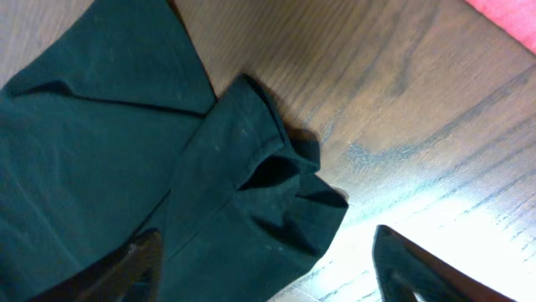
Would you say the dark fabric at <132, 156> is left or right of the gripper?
left
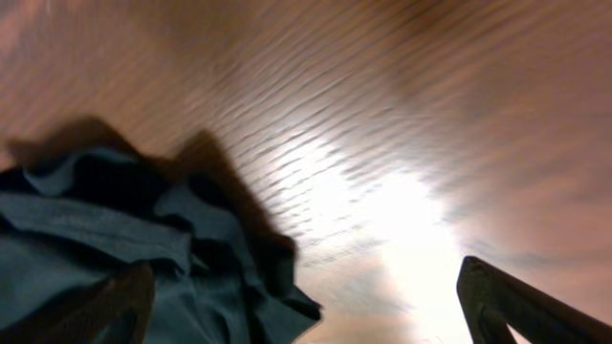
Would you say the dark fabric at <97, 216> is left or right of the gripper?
left
